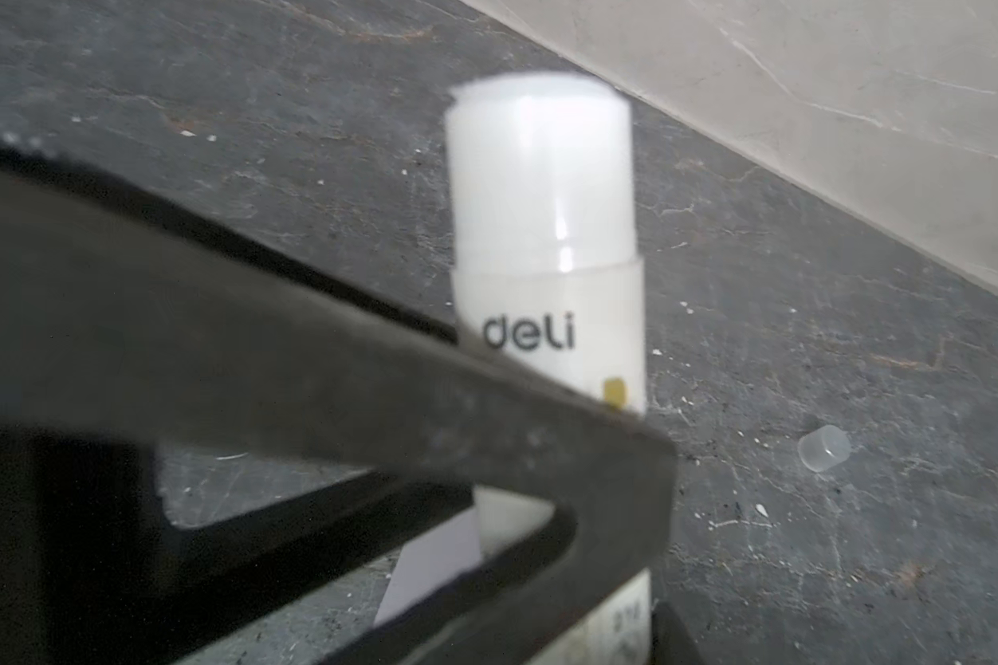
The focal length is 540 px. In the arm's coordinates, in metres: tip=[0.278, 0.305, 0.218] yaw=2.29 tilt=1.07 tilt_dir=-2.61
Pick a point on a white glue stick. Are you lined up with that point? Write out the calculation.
White glue stick: at (541, 171)
Going straight down, the gripper lands at: (568, 625)
Gap right in the image ≈ -0.024 m
Gap up in the image ≈ 0.038 m
Image right, in the arm's axes = (cos(yaw), sin(yaw)) = (cos(2.29), sin(2.29)) = (-0.659, 0.752)
Image up, in the arm's axes = (-sin(yaw), cos(yaw)) = (-0.752, -0.659)
Move = gap right · image right + gap up · image up = -0.024 · (-0.659, 0.752) + 0.038 · (-0.752, -0.659) = (-0.013, -0.043) m
New position = tip + move = (0.278, 0.305) + (-0.013, -0.043) = (0.265, 0.262) m
Length of the move = √((-0.013)² + (-0.043)²) = 0.045 m
Lined up (within 0.02 m)? 0.045 ≥ 0.02, so no
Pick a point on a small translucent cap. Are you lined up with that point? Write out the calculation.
Small translucent cap: at (823, 446)
Going straight down, the gripper lands at: (568, 625)
Gap right in the image ≈ 0.254 m
Gap up in the image ≈ 0.123 m
Image right, in the arm's axes = (cos(yaw), sin(yaw)) = (cos(2.29), sin(2.29)) = (-0.659, 0.752)
Image up, in the arm's axes = (-sin(yaw), cos(yaw)) = (-0.752, -0.659)
Move = gap right · image right + gap up · image up = 0.254 · (-0.659, 0.752) + 0.123 · (-0.752, -0.659) = (-0.260, 0.110) m
New position = tip + move = (0.278, 0.305) + (-0.260, 0.110) = (0.018, 0.415) m
Length of the move = √((-0.260)² + 0.110²) = 0.282 m
Lined up (within 0.02 m)? 0.282 ≥ 0.02, so no
